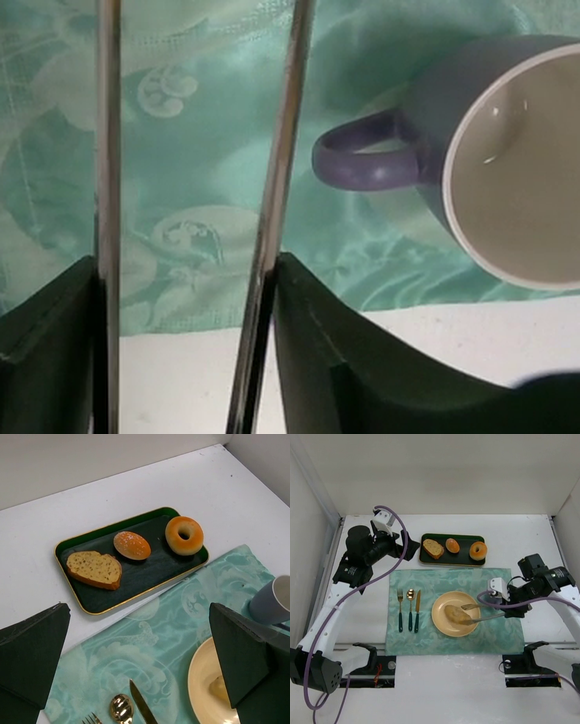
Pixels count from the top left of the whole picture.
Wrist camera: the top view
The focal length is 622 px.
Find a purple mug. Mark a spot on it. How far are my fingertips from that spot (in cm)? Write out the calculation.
Where the fingertips would meet: at (188, 269), depth ≈ 14.9 cm
Purple mug: at (576, 162), depth ≈ 22.9 cm
Ahead = object depth − fingertip depth = 22.9 − 14.9 = 8.0 cm
Right of the fingertips ≈ 14.1 cm
Down from the fingertips ≈ -2.9 cm
Distance = √(ahead² + right² + down²) = √(8.0² + 14.1² + (-2.9)²) = 16.5 cm
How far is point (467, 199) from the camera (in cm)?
24.2
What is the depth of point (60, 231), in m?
0.308
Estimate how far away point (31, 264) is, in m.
0.314
